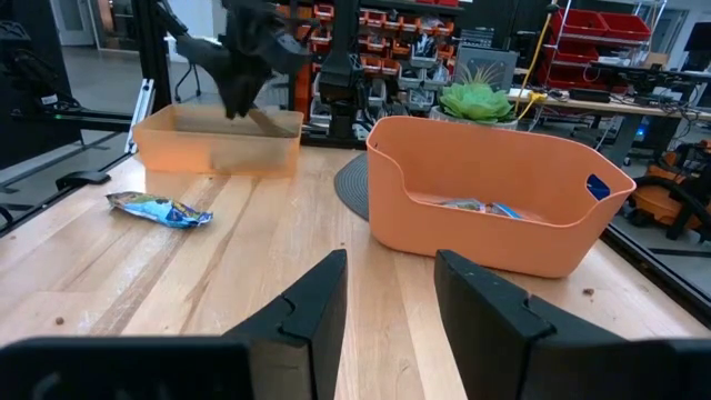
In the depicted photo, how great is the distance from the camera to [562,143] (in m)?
0.480

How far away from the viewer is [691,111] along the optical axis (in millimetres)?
2418

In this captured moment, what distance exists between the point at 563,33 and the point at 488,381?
427.2cm

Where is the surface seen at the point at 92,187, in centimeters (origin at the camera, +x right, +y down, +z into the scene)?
(-36.0, -2.2, 48.2)

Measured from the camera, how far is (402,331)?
0.309 metres

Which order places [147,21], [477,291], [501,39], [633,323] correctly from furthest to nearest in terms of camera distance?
[501,39], [147,21], [633,323], [477,291]

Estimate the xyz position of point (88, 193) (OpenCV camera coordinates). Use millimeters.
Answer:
(-354, -12, 466)

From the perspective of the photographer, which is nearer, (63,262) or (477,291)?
(477,291)

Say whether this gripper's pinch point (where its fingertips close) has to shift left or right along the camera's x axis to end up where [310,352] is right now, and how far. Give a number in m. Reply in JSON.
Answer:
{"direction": "left", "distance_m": 0.018}

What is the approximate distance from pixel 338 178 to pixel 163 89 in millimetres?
391

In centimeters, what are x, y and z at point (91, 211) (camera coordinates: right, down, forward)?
(-32.2, 1.0, 42.9)

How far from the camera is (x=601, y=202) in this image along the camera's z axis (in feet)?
1.084

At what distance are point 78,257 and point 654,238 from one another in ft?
9.602

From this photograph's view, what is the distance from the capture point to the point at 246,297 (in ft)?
1.077

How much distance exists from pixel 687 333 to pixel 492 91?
1.154ft

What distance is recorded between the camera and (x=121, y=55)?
508.3cm

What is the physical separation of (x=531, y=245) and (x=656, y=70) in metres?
3.698

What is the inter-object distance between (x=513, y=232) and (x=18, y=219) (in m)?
0.540

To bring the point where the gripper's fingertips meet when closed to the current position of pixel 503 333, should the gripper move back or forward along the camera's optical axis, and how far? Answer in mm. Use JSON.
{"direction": "back", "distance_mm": 43}

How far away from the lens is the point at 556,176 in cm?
49.2

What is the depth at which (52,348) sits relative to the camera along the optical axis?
3.4cm

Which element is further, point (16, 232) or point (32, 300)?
point (16, 232)

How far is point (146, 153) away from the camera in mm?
538

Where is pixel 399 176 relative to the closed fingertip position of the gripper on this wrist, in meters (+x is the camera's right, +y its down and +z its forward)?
(0.030, -0.045, 0.244)

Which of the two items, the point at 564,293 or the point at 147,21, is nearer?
the point at 564,293

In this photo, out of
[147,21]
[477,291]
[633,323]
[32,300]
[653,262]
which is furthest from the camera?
[147,21]

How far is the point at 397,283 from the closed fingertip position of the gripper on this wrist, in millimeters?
265
